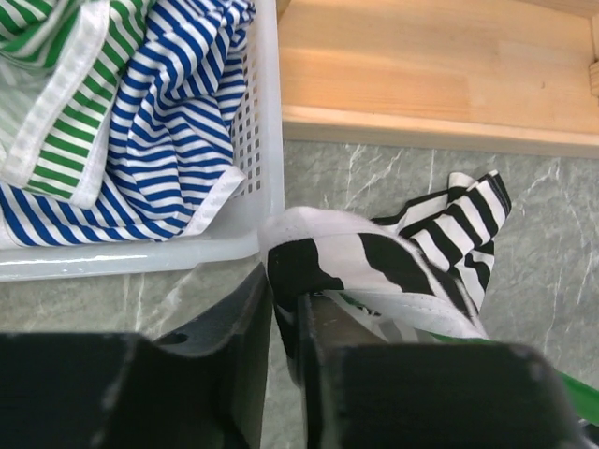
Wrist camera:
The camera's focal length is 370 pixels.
Find the distance between the spot at pixel <158, 74> and the camera. [cm] A rough figure will do.
The z-distance from the camera to the spot at pixel <158, 74> is 21 cm.
Find the distance between the spot at pixel <485, 135> and the camera. [cm] A rough figure will do.
The z-distance from the camera to the spot at pixel <485, 135> is 40 cm.
Find the distance between the spot at pixel <323, 103> and the camera. [cm] A rough figure will do.
The z-distance from the camera to the spot at pixel <323, 103> is 39 cm.
Find the distance between the spot at pixel <231, 174> and the camera. [cm] A rough figure will do.
The z-distance from the camera to the spot at pixel <231, 174> is 26 cm.
